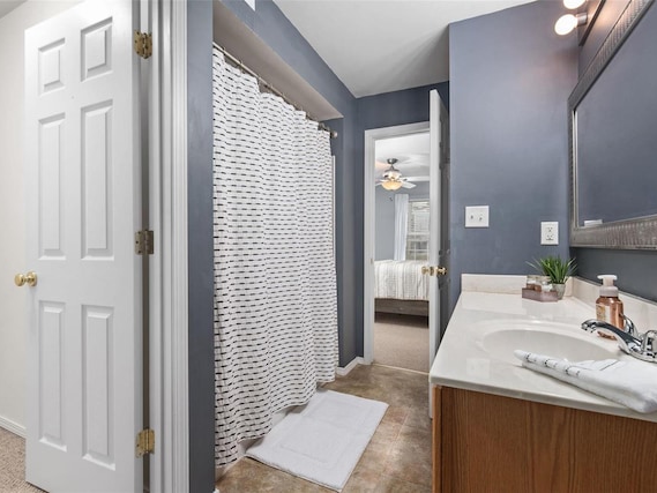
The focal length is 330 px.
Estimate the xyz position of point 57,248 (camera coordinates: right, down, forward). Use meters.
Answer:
(-1.14, 0.01, 1.34)

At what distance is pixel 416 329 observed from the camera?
163 inches

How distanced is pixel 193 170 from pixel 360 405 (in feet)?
5.98

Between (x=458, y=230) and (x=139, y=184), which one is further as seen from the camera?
(x=458, y=230)

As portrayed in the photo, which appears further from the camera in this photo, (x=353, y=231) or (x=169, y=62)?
(x=353, y=231)

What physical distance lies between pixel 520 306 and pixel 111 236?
1.70 meters

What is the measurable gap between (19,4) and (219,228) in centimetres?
183

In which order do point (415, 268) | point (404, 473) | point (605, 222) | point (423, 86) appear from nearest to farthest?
point (605, 222) → point (404, 473) → point (423, 86) → point (415, 268)

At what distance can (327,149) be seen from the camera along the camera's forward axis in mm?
2518

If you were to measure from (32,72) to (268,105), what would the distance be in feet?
3.50

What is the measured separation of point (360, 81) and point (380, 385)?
8.01 ft

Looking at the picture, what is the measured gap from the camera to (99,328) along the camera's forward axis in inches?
49.1

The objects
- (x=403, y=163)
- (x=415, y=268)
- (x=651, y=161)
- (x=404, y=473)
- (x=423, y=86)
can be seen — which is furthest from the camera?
(x=403, y=163)

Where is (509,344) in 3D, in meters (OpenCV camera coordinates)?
(0.56, 0.31, 1.04)

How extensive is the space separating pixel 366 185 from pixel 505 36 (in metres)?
1.43

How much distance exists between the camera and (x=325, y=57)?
92.1 inches

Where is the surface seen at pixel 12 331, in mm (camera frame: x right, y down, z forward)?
(-1817, 490, 1820)

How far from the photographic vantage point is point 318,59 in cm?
231

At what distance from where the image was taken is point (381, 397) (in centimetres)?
234

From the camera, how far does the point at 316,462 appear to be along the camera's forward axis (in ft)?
5.36

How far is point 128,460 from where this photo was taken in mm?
1193

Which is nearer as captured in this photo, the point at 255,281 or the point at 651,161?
the point at 651,161

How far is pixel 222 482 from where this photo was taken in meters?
1.51
